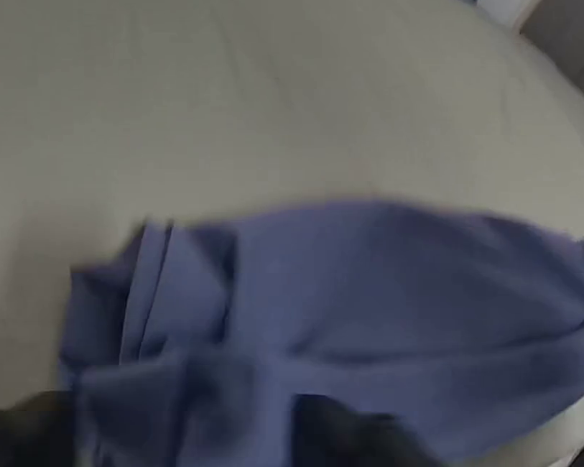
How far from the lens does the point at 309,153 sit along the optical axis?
0.298 meters

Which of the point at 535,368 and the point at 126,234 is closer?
the point at 126,234

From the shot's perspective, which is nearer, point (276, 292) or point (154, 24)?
point (276, 292)

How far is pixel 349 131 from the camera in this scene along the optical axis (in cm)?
33.8

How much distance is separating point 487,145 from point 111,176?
0.436m

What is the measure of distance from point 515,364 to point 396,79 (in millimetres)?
325

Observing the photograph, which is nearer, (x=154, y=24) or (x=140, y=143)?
(x=140, y=143)

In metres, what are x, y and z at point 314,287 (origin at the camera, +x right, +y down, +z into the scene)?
(0.012, 0.028, 0.216)

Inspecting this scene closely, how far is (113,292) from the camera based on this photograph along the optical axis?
6.86 inches

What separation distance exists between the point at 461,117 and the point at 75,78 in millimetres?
432

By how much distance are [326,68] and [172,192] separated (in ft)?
0.771

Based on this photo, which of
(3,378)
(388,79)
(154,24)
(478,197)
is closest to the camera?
(3,378)

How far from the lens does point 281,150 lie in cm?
28.5

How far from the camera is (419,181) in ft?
1.134

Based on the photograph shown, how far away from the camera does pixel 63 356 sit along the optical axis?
152 millimetres

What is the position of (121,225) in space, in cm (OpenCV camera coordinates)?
(-8.9, -0.4, 19.9)

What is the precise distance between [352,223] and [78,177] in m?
0.156

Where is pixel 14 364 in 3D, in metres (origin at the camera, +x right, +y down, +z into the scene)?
(-0.116, 0.058, 0.140)

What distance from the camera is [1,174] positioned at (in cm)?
17.9

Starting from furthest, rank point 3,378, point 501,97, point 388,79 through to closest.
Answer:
point 501,97 > point 388,79 > point 3,378

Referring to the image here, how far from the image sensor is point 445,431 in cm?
19.9

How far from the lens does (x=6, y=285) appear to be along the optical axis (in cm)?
15.4

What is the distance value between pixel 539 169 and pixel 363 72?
1.030ft
